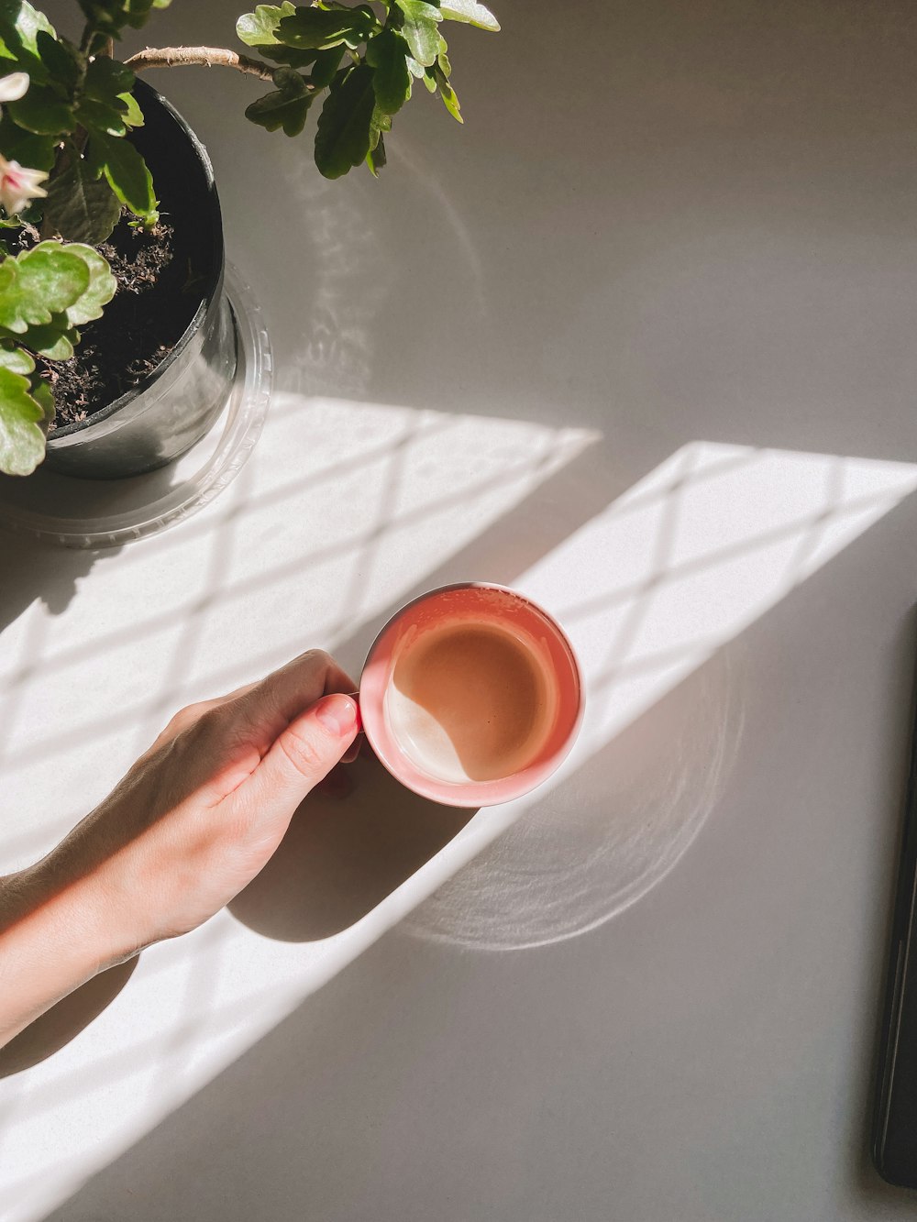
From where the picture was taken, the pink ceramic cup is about 477 millimetres away.
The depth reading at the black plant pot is 442 millimetres.
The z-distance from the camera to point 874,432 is 516 millimetres.
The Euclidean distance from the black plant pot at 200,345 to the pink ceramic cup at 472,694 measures 165 millimetres.
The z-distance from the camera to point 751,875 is 494 millimetres.
